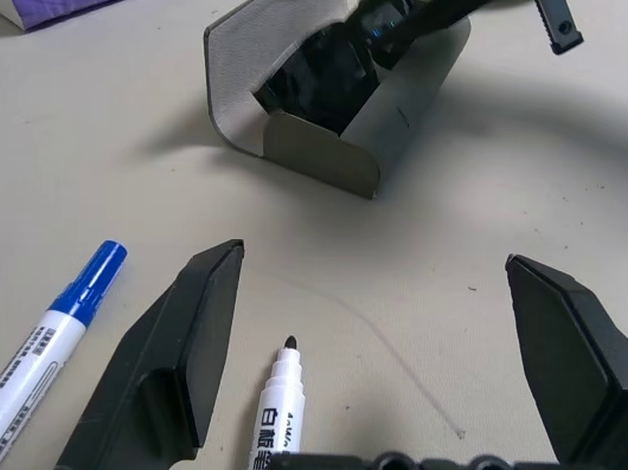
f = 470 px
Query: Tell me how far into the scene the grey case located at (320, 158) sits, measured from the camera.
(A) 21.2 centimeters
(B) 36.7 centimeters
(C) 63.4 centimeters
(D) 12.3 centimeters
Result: A
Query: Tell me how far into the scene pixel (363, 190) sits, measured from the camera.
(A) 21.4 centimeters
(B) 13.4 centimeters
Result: A
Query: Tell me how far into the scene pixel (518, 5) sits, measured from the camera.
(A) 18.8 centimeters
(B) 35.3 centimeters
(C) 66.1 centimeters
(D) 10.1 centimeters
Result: B
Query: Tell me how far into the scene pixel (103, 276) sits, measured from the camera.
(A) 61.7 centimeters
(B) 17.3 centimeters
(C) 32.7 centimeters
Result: B
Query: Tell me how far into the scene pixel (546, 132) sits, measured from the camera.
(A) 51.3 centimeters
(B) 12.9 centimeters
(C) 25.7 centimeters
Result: C
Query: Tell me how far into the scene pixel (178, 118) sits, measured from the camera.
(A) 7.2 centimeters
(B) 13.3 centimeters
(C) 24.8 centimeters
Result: C
